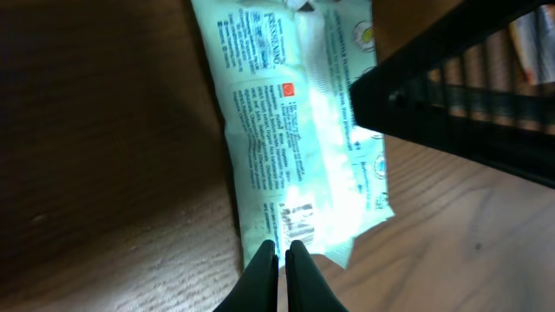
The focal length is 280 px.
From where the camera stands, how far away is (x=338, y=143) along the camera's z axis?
0.121m

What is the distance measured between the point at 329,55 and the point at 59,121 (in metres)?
0.105

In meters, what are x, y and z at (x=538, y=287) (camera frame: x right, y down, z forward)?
(0.249, 0.126, 0.269)

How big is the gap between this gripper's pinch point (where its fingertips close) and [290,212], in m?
0.024

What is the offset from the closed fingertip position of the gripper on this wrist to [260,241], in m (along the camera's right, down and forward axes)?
(-0.007, 0.002, 0.024)

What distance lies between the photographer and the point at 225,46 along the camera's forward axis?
105 mm

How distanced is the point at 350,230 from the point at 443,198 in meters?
0.109

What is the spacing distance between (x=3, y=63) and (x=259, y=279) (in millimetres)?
108

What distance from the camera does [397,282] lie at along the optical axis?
0.591ft

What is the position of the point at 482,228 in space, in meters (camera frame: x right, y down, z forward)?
(0.162, 0.057, 0.223)

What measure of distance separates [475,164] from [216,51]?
0.699 ft

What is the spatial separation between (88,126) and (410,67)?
0.110 metres

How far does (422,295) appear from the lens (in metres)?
0.192

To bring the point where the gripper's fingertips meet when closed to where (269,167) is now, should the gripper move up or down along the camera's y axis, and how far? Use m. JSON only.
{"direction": "up", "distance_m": 0.029}

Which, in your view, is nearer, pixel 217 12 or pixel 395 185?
pixel 217 12

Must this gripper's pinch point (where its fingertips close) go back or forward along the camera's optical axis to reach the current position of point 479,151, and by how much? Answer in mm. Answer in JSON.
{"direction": "back", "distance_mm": 27}

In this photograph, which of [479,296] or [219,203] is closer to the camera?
[219,203]

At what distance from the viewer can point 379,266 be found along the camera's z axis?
0.566 feet

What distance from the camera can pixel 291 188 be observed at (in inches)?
4.47

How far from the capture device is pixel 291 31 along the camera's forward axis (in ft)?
0.359

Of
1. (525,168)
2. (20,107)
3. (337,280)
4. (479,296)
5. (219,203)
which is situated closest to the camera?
(525,168)

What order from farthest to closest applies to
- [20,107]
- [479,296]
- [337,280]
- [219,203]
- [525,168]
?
[479,296], [337,280], [219,203], [20,107], [525,168]

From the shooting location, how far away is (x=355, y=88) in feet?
0.292

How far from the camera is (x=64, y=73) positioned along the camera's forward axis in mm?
100

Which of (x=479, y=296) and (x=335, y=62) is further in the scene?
(x=479, y=296)

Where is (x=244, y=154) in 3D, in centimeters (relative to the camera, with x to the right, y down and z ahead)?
(-1.4, -0.1, 11.2)

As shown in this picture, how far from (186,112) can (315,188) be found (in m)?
0.063
